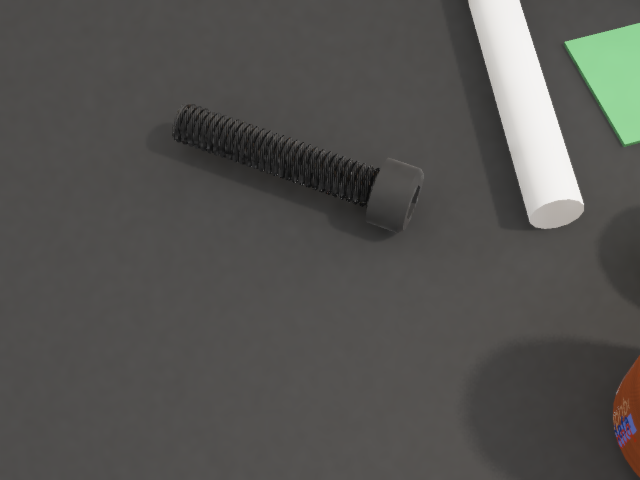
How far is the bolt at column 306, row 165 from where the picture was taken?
approx. 0.437 m
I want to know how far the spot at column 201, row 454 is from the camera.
approx. 0.392 m
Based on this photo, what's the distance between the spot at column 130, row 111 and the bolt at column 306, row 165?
approx. 0.103 m
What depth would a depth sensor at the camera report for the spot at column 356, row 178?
approx. 0.431 m
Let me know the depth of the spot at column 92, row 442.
approx. 0.394 m
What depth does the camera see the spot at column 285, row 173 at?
approx. 0.440 m
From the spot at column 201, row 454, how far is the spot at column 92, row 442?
approx. 0.045 m
